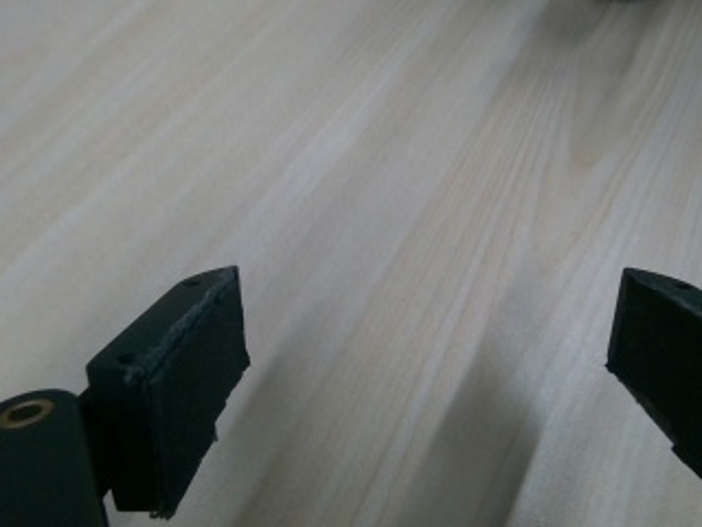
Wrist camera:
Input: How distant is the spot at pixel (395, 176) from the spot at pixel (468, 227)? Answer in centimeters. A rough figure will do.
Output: 3 cm
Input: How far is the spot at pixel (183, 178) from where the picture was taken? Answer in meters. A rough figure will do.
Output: 0.14 m
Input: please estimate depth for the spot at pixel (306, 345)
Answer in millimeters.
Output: 119 mm
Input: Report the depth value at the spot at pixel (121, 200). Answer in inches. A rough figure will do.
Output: 5 in
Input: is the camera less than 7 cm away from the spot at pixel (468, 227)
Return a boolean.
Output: False
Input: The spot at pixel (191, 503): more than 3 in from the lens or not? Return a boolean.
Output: True
